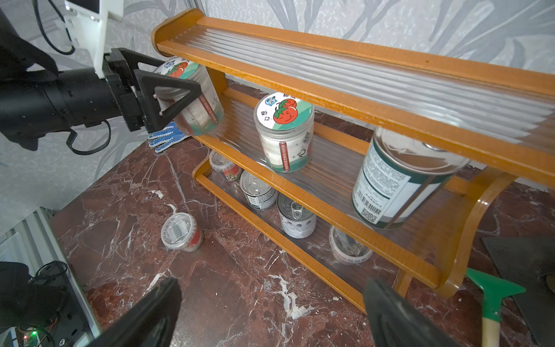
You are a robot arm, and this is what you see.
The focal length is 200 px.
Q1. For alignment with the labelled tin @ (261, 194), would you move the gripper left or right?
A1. Left

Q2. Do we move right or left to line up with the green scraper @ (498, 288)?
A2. Right

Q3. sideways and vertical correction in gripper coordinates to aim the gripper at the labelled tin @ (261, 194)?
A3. Left by 0.023 metres, then down by 0.119 metres

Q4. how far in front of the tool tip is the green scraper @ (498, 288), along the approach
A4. 0.129 metres

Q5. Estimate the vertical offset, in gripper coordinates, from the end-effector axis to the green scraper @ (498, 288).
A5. Down by 0.182 metres

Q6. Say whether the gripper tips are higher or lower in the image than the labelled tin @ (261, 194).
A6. Lower

